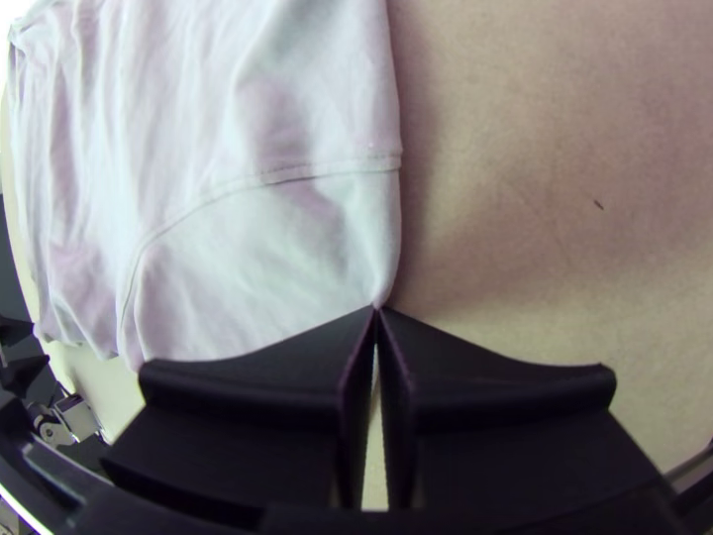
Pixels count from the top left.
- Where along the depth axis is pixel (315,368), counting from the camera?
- It's about 5.5 centimeters away.
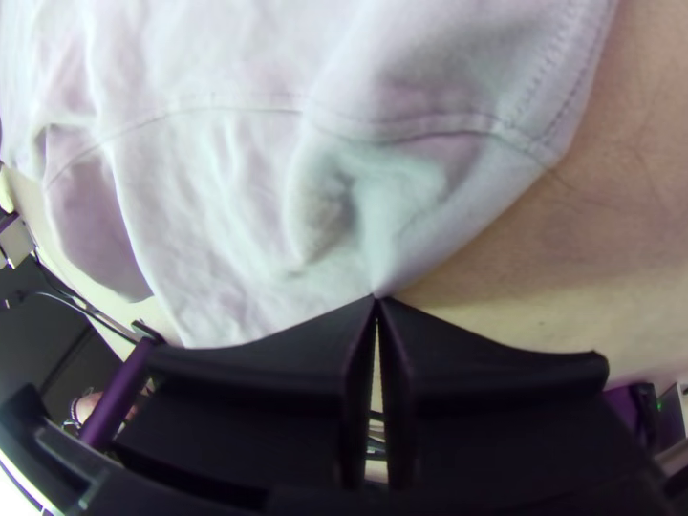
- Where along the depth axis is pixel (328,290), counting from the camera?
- It's about 11.2 centimeters away.
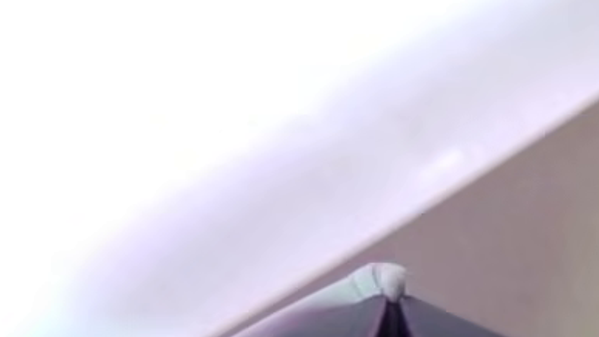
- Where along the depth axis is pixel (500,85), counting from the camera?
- It's about 47.6 centimeters away.
